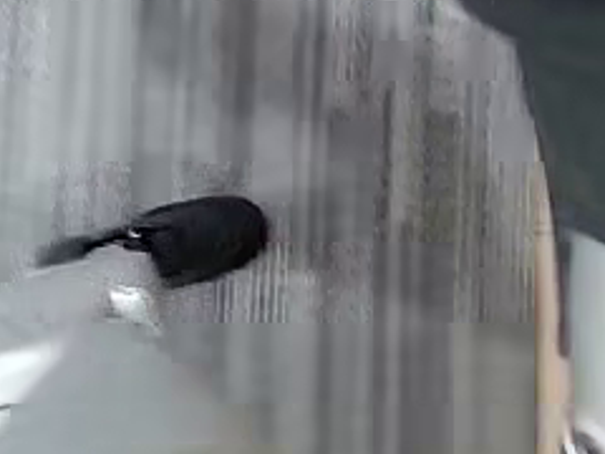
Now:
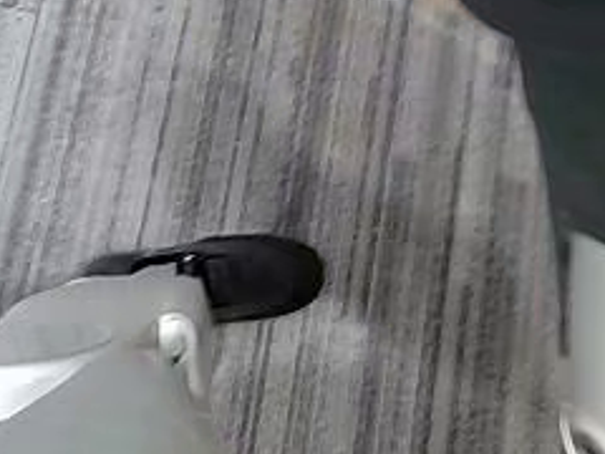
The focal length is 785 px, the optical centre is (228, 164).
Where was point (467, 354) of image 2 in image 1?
[413, 286]
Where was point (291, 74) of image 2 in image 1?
[218, 43]
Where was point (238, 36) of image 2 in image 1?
[160, 11]
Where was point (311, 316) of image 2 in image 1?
[262, 271]
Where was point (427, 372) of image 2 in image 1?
[377, 306]
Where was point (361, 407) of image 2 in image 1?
[318, 347]
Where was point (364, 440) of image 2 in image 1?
[323, 376]
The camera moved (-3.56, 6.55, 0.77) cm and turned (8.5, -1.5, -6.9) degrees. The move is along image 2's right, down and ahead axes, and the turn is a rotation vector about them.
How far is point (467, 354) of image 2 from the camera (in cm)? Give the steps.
Match in image 1: (413, 286)
Lens distortion: small
With the camera's turn undone = (413, 286) rotated by (-8.5, 1.5, 6.9) degrees = (418, 434)
Disparity in y = 434 - 354 = 80 px
Pixels from centre = 434 - 164 = 270 px
Depth = (focal length × move down - pixels from centre × move ahead) / disparity = (785 × 6.55 - 270 × 0.77) / 80 = (5141.75 - 207.9) / 80 = 4933.85 / 80 = 61.7 cm
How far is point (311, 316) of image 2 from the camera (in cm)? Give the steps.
Match in image 1: (262, 271)
Lens distortion: small
With the camera's turn undone = (262, 271) rotated by (-8.5, 1.5, 6.9) degrees = (263, 398)
Disparity in y = 398 - 316 = 82 px
Pixels from centre = 398 - 164 = 234 px
Depth = (focal length × move down - pixels from centre × move ahead) / disparity = (785 × 6.55 - 234 × 0.77) / 82 = (5141.75 - 180.18) / 82 = 4961.57 / 82 = 60.5 cm
